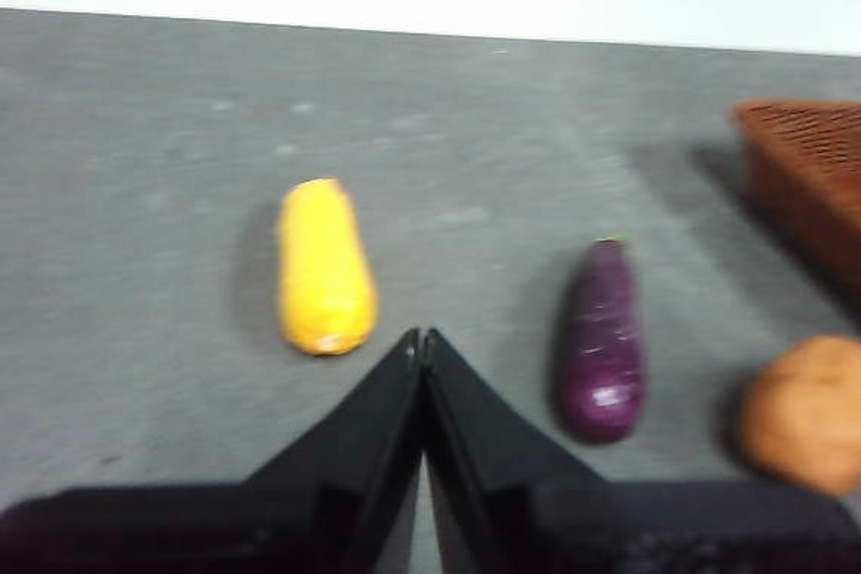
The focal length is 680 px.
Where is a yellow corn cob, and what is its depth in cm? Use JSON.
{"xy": [328, 295], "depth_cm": 32.2}
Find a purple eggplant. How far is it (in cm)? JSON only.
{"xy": [598, 371], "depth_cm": 30.1}
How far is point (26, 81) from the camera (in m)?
0.54
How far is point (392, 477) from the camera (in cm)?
9.5
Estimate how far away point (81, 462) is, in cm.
27.3
